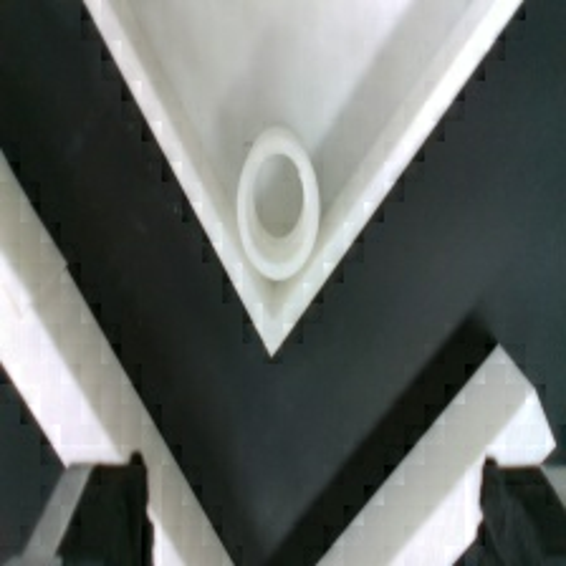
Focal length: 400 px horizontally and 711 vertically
Camera distance of the round socket near x=276, y=203 (cm)? -> About 18.3 cm.
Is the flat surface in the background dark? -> Yes, the background surface is dark.
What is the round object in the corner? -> It is a hollow white ring or short tube.
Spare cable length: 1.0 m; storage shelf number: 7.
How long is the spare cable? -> The spare cable is 1.0 m long.
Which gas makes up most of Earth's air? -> Nitrogen
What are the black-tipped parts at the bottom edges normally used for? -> Gripping objects
What's the distance to the spot at pixel x=137, y=342 from the camera position (cm)? -> Approximately 19.3 cm.
